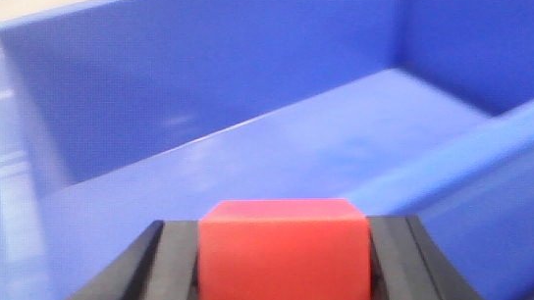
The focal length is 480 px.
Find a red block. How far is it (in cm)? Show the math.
Location: (284, 265)
Endpoints: (199, 292), (369, 292)
Span in the image = 369 - 199 = 170 px
Real span ≈ 3.3 cm
Depth = focal length * real span / span in the image = 480 * 3.3 / 170 = 9.3 cm
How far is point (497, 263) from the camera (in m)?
0.268
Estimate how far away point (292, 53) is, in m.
0.534
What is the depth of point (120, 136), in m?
0.474
